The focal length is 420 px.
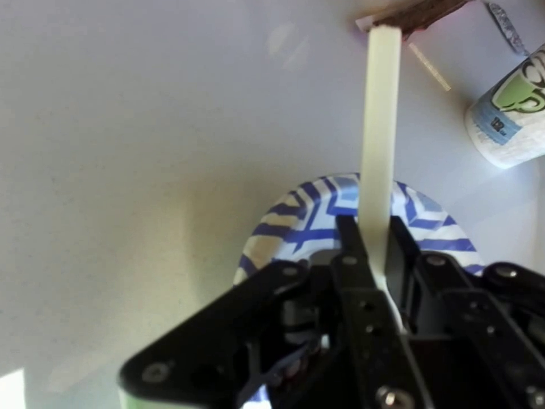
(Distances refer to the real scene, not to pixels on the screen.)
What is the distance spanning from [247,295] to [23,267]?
8.5 cm

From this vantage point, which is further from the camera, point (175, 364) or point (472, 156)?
point (472, 156)

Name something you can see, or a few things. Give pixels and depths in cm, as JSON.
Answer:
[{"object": "round dish", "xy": [288, 224], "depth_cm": 17.3}, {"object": "white spoon", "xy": [380, 113], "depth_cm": 14.9}]

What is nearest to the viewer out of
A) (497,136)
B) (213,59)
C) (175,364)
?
(175,364)

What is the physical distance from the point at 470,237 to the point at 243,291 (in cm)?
21.2

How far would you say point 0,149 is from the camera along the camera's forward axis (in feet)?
0.510

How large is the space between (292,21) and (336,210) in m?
0.149

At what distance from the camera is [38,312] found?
141mm

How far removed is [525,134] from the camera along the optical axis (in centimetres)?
28.6

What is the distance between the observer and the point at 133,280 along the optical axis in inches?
6.28

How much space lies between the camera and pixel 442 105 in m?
0.317

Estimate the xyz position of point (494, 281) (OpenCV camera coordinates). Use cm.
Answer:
(6.3, 2.2, 11.5)

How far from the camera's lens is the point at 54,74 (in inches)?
6.95

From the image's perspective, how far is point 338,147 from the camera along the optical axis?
0.798 feet

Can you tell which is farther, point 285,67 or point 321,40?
point 321,40

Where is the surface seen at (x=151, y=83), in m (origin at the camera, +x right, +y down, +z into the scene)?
(-0.056, -0.057, 0.198)

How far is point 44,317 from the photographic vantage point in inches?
5.57
